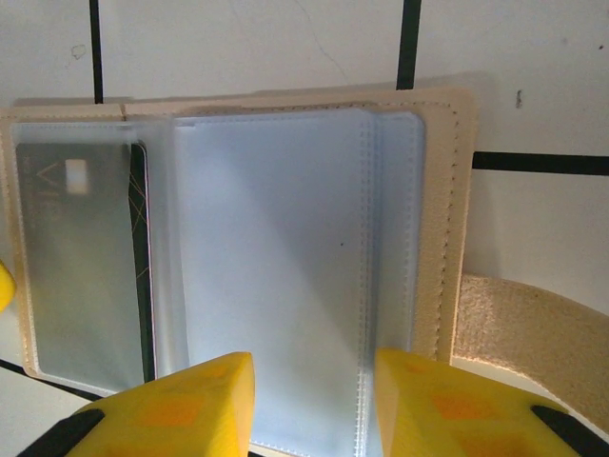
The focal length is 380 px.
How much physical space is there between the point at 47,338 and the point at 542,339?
0.550 feet

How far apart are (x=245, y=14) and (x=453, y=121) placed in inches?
2.44

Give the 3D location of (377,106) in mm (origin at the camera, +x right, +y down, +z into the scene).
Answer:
(18, -31, 91)

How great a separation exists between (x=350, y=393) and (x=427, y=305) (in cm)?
3.1

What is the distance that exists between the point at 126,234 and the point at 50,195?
3.6cm

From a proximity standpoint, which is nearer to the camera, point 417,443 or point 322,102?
point 417,443

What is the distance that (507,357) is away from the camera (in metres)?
0.089

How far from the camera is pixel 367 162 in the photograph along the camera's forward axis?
3.47 inches

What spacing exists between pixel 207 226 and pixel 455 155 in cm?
6.7

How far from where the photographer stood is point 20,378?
0.167 metres

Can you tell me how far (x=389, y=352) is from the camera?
86mm

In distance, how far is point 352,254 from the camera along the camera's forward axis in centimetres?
9.2

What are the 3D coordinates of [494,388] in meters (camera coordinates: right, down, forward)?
(0.035, 0.029, 0.069)

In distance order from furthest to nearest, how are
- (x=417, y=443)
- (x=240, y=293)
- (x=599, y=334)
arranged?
1. (x=240, y=293)
2. (x=599, y=334)
3. (x=417, y=443)

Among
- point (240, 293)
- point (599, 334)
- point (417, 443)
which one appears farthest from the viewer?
point (240, 293)

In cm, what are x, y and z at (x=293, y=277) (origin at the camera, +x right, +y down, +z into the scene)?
(-0.3, 1.2, 9.9)

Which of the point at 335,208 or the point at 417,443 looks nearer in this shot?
the point at 417,443

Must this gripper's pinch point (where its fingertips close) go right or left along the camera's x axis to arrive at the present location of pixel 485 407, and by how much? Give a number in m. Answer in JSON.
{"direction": "right", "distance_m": 0.030}

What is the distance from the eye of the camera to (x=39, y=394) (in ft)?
0.537

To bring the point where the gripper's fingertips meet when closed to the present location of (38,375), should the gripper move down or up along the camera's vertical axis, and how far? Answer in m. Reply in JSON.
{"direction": "down", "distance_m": 0.025}

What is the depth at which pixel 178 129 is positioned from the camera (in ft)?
0.343

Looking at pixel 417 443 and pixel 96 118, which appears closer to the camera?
pixel 417 443

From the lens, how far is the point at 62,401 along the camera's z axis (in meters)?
0.158

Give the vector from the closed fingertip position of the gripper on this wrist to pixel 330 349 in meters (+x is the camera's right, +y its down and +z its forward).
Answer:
(0.005, -0.004, 0.006)

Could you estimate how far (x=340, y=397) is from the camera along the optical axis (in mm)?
100

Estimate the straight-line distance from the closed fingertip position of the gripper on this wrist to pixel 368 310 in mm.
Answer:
20

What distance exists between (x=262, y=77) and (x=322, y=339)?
7.2 cm
